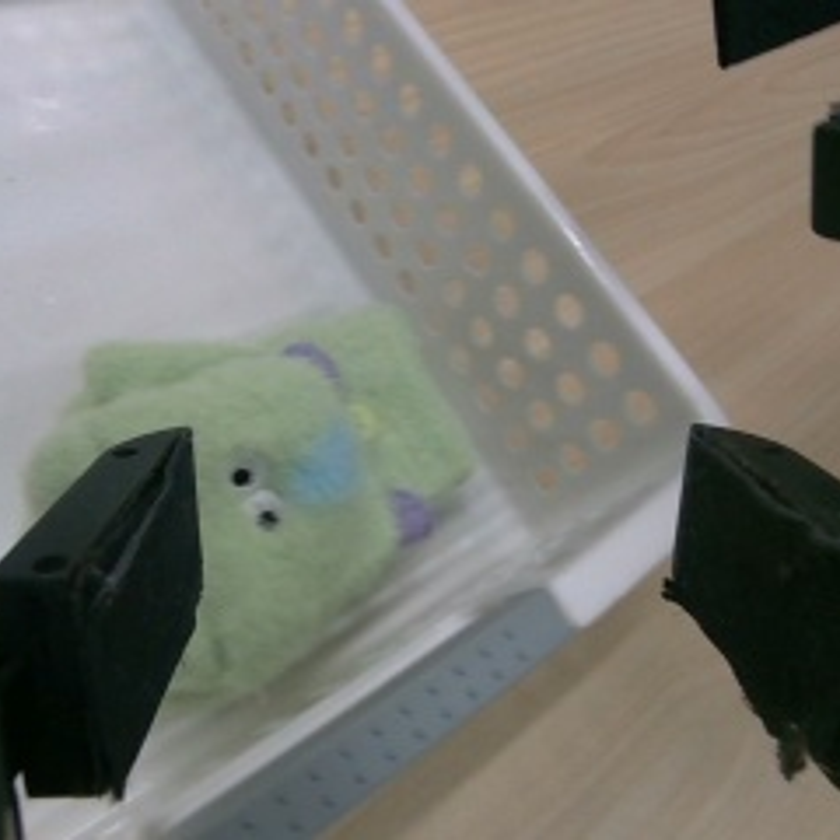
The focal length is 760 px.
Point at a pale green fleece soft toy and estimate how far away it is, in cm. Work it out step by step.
Location: (334, 442)
Endpoints: (167, 343), (356, 600)
Span in pixels = √((356 − 167)² + (600 − 343)²) = 319 px
Physical span ≈ 7.9 cm
Distance = focal length × physical span ÷ span in pixels = 760 × 7.9 ÷ 319 = 18.8 cm
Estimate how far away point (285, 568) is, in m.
0.164
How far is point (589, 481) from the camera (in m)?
0.210
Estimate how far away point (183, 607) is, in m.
0.092
